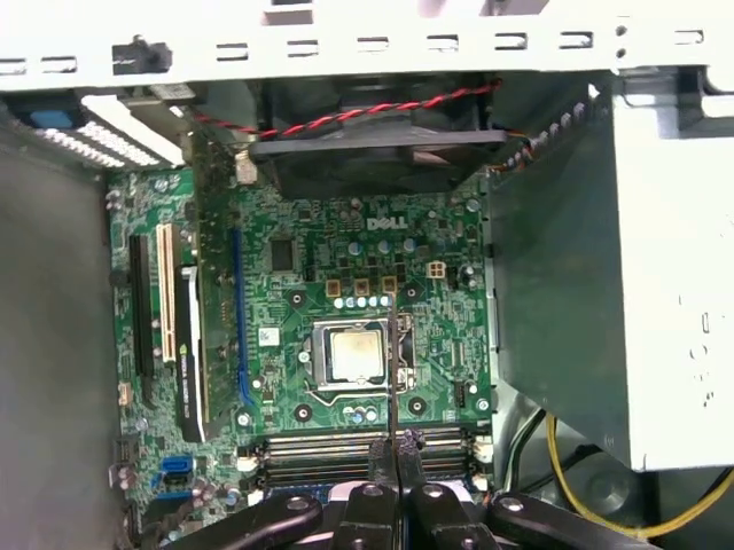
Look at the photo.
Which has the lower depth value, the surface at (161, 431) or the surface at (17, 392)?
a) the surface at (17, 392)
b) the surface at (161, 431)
a) the surface at (17, 392)
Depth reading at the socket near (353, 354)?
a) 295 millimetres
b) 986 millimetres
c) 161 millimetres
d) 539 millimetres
a) 295 millimetres
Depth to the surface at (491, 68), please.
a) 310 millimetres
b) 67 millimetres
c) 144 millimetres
c) 144 millimetres
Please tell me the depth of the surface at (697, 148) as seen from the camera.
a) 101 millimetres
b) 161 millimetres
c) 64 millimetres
b) 161 millimetres
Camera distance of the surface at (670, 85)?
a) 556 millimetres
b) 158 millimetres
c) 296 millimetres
b) 158 millimetres
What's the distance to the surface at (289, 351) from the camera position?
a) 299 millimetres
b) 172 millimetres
a) 299 millimetres
